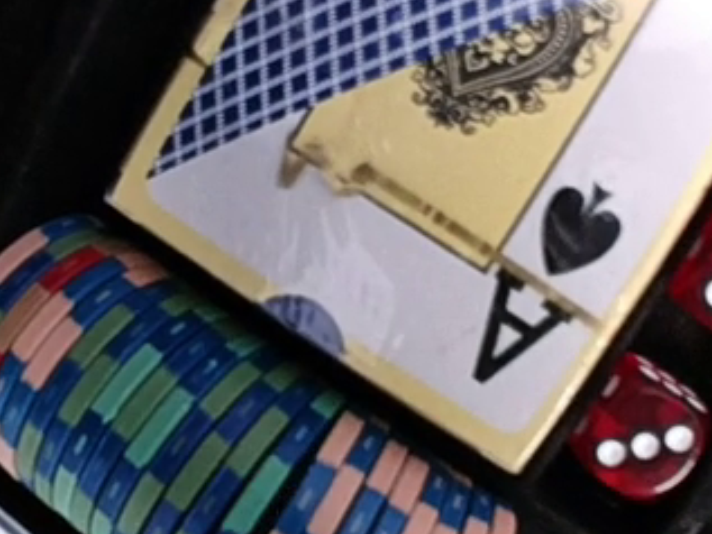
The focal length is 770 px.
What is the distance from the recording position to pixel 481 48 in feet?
0.288

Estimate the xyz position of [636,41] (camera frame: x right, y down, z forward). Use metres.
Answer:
(0.033, -0.027, 0.084)

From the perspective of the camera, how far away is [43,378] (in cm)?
9.2

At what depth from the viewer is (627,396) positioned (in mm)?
99

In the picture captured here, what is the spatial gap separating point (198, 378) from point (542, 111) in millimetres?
53

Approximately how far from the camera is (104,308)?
0.096m

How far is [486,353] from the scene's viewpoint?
0.299 ft

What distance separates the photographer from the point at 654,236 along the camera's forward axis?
0.086 metres

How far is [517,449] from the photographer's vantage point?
0.301 ft

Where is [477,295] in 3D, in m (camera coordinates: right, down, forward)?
(0.014, 0.003, 0.091)

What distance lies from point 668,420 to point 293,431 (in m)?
0.051

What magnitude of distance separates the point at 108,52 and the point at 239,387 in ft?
0.151

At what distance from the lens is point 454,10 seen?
88 millimetres

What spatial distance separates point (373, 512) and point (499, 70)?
0.180ft

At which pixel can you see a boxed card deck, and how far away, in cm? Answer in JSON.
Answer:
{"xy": [493, 68], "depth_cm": 8.8}
